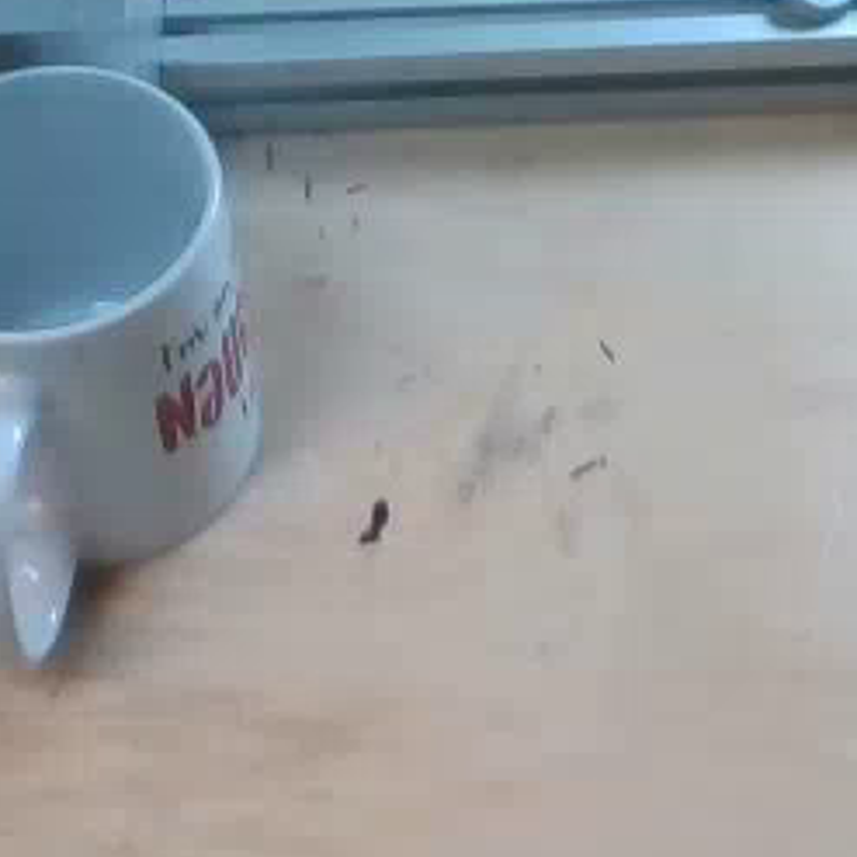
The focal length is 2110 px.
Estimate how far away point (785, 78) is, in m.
0.607
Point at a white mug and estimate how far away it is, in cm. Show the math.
Position in the image: (46, 248)
Opposite edges: (9, 78), (123, 561)
Span in pixels = sqrt((123 - 9)**2 + (561 - 78)**2) = 496 px
Real span ~ 12.1 cm
Depth = focal length * real span / span in pixels = 2110 * 12.1 / 496 = 51.5 cm
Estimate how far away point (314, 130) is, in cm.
61.4
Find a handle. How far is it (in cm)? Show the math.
Position in the image: (1, 518)
Opposite edges: (5, 376), (5, 657)
Span in pixels = 657 - 376 = 281 px
Real span ~ 6.4 cm
Depth = focal length * real span / span in pixels = 2110 * 6.4 / 281 = 48.1 cm
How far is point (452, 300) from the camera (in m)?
0.573
